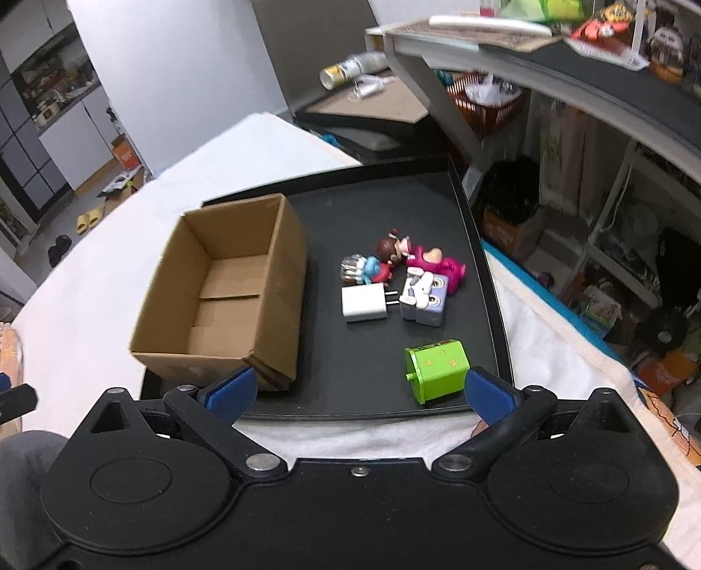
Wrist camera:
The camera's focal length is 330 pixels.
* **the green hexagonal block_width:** 5.6 cm
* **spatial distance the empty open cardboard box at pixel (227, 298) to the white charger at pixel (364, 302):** 17.6 cm
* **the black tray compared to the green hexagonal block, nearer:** The green hexagonal block
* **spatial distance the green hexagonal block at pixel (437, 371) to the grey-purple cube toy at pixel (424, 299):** 7.5 cm
